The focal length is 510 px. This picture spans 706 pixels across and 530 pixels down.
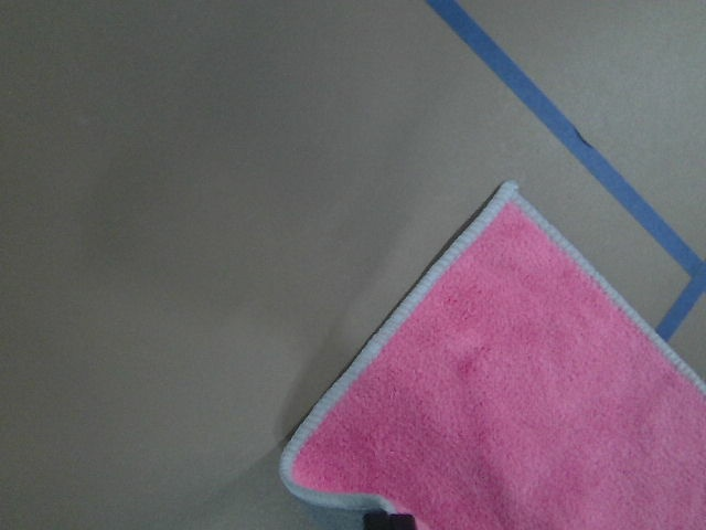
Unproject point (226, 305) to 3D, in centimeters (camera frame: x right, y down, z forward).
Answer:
(-5.2, 1.6, 21.2)

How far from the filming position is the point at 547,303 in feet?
0.778

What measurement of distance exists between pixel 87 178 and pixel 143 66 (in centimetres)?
4.9

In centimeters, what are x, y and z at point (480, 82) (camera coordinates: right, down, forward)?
(5.7, -8.3, 22.9)

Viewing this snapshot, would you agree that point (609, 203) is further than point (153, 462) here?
Yes

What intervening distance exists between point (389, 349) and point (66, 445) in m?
0.135

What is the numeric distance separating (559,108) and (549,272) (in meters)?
0.076

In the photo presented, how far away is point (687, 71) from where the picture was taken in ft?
0.818

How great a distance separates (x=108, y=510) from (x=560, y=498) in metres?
0.199

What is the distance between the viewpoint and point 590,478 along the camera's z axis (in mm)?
243

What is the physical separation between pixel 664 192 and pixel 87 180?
26.1 cm

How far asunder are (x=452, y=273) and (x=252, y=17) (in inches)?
5.36

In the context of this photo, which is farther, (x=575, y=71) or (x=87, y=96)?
(x=575, y=71)

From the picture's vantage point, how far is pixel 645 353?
0.822 ft

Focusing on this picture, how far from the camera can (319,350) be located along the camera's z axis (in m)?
0.220

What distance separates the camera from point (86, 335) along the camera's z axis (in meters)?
0.202

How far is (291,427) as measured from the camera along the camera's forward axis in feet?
0.718

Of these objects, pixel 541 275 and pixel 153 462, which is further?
pixel 541 275

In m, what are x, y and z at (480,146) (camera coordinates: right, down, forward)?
(0.057, -0.054, 0.230)

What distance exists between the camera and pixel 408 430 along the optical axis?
0.222 m

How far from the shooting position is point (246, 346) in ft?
0.701
